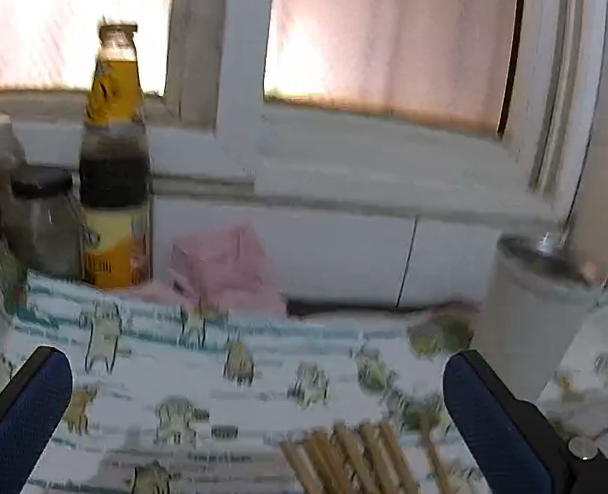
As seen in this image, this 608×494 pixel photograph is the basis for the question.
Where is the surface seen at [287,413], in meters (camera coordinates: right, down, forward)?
(-0.009, 0.113, 0.285)

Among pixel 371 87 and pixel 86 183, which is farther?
pixel 371 87

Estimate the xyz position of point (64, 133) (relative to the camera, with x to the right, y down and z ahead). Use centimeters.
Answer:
(-21.4, -10.2, 34.6)

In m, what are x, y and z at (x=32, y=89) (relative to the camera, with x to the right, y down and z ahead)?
(-0.269, -0.157, 0.360)

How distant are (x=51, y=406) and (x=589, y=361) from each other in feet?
1.468

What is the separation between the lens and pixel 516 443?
0.072m

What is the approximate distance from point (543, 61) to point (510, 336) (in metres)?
0.343

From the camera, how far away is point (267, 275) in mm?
386

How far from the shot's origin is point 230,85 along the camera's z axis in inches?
13.75

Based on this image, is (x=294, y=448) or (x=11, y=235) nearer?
(x=294, y=448)

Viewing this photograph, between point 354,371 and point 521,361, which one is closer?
point 521,361

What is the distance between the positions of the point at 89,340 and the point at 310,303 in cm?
21.3

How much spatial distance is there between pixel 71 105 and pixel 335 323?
0.318 metres

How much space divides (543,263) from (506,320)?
0.073m

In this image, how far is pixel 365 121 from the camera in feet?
1.483

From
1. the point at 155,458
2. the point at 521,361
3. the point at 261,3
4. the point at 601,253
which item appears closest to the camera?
the point at 155,458

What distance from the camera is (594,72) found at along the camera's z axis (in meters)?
0.385

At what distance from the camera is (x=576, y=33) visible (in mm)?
386

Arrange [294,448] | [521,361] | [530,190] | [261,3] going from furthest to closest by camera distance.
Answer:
[530,190] → [261,3] → [521,361] → [294,448]

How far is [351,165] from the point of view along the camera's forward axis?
1.489ft

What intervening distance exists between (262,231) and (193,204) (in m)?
0.067

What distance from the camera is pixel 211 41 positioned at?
1.117 ft

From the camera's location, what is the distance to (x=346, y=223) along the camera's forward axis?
1.341 ft
